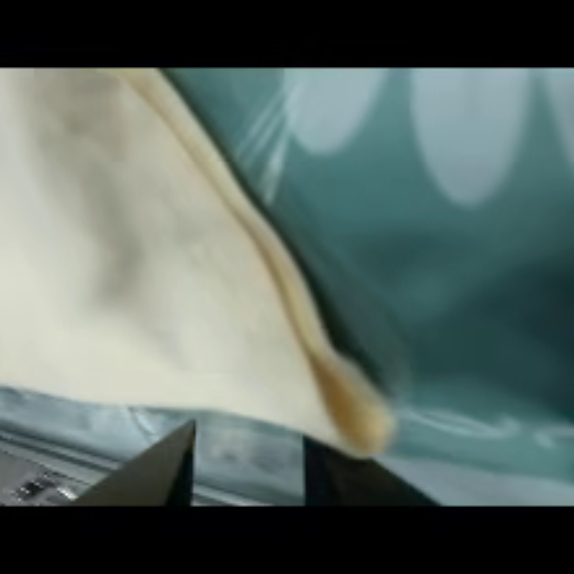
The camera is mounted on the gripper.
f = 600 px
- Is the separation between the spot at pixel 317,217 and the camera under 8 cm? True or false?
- false
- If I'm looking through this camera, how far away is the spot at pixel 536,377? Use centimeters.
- about 11.9 cm
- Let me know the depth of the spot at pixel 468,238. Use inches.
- about 3.9 in
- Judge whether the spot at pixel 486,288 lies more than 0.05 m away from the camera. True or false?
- true
